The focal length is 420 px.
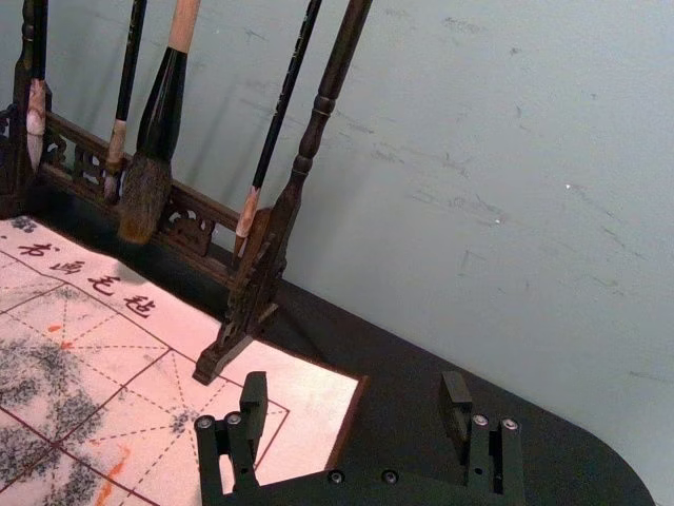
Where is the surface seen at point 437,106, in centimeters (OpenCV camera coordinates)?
(9.0, -12.7, 35.9)

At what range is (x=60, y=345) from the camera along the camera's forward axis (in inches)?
10.88

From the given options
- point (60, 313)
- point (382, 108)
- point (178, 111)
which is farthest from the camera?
point (382, 108)

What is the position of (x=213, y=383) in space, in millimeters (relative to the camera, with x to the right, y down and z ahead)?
(-87, 94, 298)

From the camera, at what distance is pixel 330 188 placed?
40.9cm

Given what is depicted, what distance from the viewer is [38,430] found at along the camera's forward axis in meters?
0.228

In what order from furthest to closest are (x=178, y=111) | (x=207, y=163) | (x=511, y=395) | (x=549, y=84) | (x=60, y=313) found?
(x=207, y=163) > (x=511, y=395) > (x=549, y=84) > (x=60, y=313) > (x=178, y=111)

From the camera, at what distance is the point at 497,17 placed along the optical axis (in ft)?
1.074

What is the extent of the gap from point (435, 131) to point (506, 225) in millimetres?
105

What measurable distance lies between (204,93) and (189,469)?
34.4cm

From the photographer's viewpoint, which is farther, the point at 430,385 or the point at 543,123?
the point at 430,385

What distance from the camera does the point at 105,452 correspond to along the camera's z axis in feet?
0.757

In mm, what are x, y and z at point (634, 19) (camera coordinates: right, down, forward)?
(222, -173, 304)

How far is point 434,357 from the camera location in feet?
1.376

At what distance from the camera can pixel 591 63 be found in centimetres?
31.9

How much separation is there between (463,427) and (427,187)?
0.272 m

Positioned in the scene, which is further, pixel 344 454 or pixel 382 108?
pixel 382 108

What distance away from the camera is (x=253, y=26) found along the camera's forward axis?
0.386 meters

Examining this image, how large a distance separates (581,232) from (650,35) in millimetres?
154

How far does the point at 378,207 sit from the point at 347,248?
2.12 inches

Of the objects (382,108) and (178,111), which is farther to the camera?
(382,108)

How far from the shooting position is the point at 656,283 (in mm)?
353

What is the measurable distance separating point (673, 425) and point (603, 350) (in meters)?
0.097
